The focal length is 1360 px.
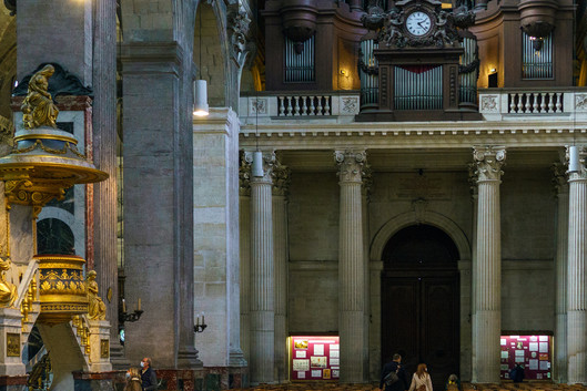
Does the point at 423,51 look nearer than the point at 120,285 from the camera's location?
No

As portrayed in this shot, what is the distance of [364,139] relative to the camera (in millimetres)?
44265

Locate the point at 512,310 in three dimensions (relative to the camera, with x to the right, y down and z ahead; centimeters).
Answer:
(803, 426, 4955)

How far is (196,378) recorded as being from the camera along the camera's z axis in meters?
34.1

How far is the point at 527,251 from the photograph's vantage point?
49621 millimetres

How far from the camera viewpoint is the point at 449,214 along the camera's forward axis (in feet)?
164

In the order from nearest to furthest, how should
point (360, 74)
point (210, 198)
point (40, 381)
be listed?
point (40, 381)
point (210, 198)
point (360, 74)

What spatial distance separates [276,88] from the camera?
46.2m

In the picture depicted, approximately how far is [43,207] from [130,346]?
740 centimetres

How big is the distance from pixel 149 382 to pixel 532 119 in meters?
19.1

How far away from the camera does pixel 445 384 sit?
4898 centimetres

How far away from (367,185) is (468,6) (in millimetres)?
7304

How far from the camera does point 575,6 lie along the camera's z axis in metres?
45.5

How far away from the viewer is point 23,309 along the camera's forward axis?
21399 mm

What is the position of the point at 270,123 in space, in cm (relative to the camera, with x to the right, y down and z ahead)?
(-75, -236, 4455)

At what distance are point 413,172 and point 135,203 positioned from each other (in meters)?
20.6

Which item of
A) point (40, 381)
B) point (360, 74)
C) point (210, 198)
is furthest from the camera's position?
point (360, 74)

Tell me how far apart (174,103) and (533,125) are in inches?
617

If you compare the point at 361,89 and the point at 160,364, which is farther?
the point at 361,89

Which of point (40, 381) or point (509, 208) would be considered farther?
point (509, 208)

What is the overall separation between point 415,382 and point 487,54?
59.0 ft

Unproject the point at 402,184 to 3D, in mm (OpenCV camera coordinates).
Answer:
(4025, -408, 50134)

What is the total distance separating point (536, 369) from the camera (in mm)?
49113
